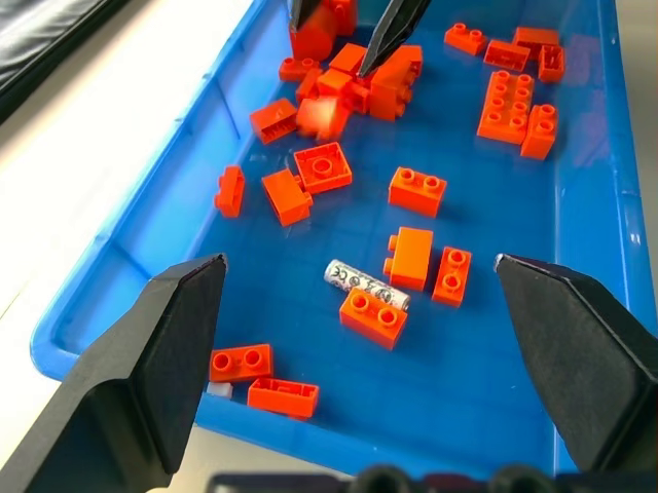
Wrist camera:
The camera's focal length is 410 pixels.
What's the front-to-back distance from pixel column 337, row 302 to pixel column 29, row 84, relative to the camera?
=> 0.100 meters
how far away is the batteries at pixel column 367, row 288 from the camera in this shot
=> 0.207 meters
What's the camera depth reading for pixel column 495, row 65?
=> 0.305 meters
Range to pixel column 241, row 159?
=> 0.271 meters
What distance is pixel column 468, row 167 from the camera at?
=> 0.257 meters
depth from camera for pixel column 94, row 194
=> 0.263 meters
